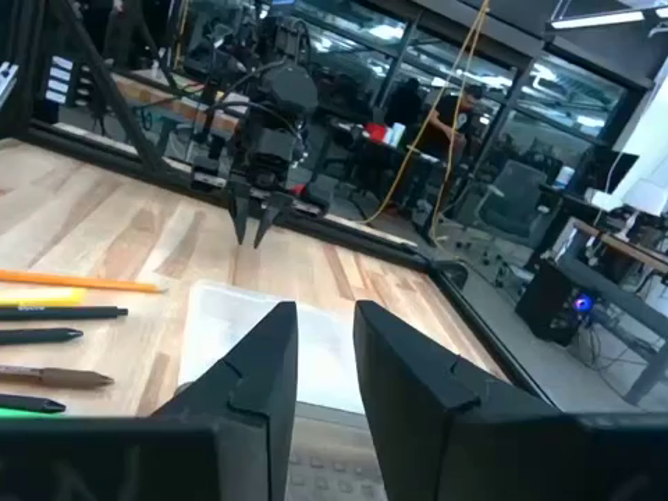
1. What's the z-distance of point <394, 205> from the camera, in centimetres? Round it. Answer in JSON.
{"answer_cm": 478}
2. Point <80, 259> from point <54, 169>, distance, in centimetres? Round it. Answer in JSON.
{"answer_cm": 26}
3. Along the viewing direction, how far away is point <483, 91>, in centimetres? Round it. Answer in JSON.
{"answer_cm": 477}
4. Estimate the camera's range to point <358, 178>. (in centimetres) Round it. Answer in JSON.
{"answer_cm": 464}
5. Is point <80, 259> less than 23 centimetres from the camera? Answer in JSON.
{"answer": false}
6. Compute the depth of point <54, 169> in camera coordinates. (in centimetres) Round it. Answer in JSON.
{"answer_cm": 60}
